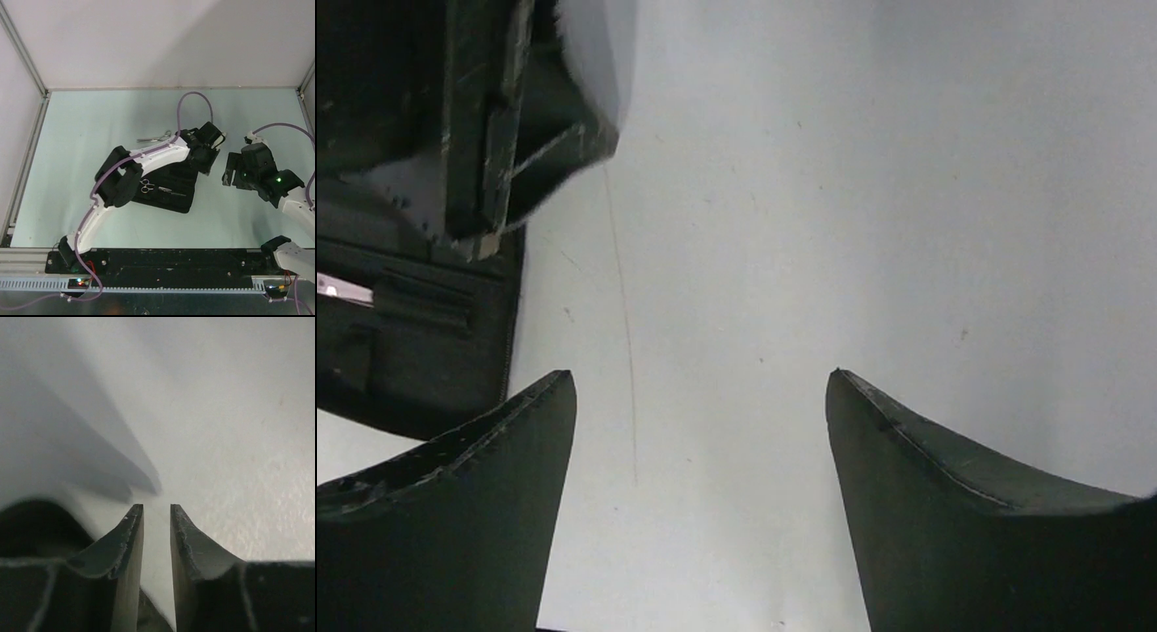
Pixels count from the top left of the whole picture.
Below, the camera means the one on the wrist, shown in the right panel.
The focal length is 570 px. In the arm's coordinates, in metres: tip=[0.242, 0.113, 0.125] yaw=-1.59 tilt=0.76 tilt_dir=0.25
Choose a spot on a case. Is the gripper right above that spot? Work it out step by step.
Case: at (404, 362)
Where the gripper would land: (763, 317)
Error right in the picture ≈ -0.187 m
Error up in the picture ≈ -0.030 m
Picture right, in the arm's axes = (cos(yaw), sin(yaw)) = (cos(-1.59), sin(-1.59)) = (-0.019, -1.000)
Picture up, in the arm's axes = (-sin(yaw), cos(yaw)) = (1.000, -0.019)
Move = error right * picture right + error up * picture up = -0.187 * (-0.019, -1.000) + (-0.030) * (1.000, -0.019) = (-0.026, 0.188) m
New position = tip + move = (0.242, 0.113) + (-0.026, 0.188) = (0.216, 0.301) m
Length of the move = sqrt((-0.026)^2 + 0.188^2) = 0.190 m
Lined up (within 0.02 m)? 0.190 >= 0.02, so no
